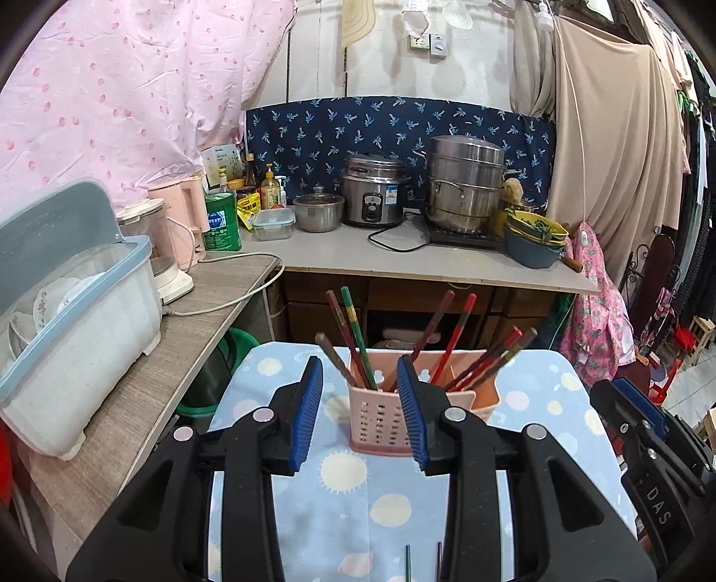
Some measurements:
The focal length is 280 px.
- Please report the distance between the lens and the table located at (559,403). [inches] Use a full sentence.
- The table located at (559,403) sits 14.7 in from the camera.
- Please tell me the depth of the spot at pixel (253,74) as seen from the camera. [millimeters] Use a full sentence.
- Relative to the camera, the spot at pixel (253,74) sits at a depth of 874 mm.
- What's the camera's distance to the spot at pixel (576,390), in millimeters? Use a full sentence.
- From the viewpoint of this photo, the spot at pixel (576,390) is 391 mm away.
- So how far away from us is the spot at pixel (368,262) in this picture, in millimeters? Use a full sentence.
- Relative to the camera, the spot at pixel (368,262) sits at a depth of 765 mm.
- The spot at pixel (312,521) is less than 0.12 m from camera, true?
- No.
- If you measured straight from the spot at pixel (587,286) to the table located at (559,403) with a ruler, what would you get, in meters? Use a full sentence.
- A straight line from the spot at pixel (587,286) to the table located at (559,403) would be 0.582 m long.
